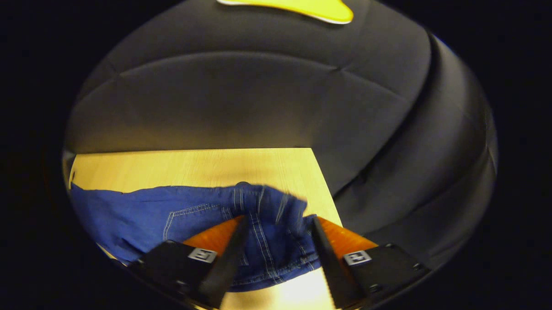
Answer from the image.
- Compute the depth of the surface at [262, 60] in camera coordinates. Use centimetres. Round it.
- The camera is 17 cm from the surface at [262, 60].
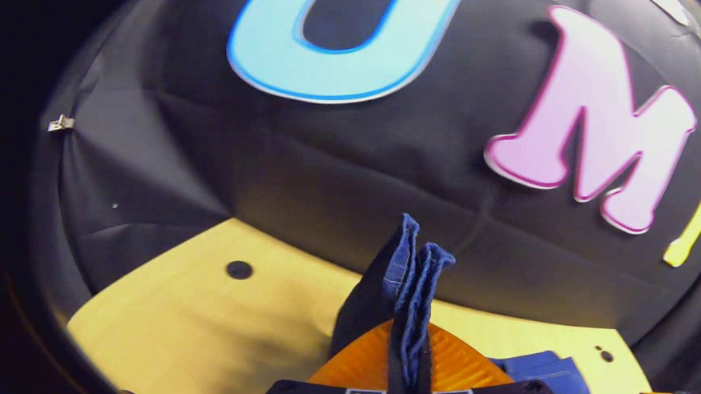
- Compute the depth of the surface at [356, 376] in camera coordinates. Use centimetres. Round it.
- The camera is 7 cm from the surface at [356, 376].
